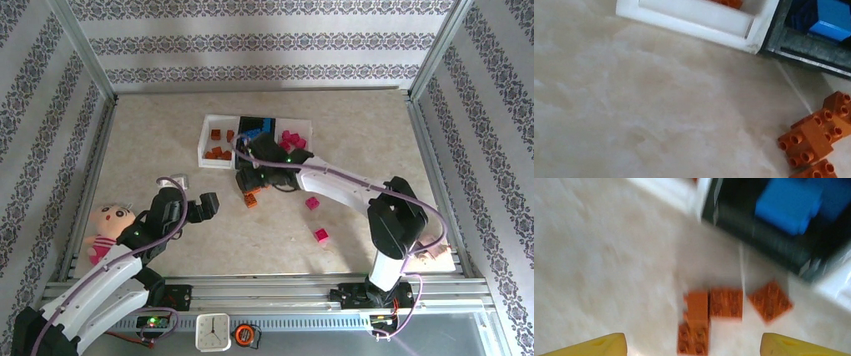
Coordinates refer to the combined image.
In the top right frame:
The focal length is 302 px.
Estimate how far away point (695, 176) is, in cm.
22.4
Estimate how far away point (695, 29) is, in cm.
23.7
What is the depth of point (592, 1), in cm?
25.0
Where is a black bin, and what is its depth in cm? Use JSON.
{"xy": [817, 59], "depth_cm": 27.4}
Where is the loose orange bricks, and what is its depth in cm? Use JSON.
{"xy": [815, 151], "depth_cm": 23.5}
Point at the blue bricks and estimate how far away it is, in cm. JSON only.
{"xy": [830, 16], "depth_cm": 26.8}
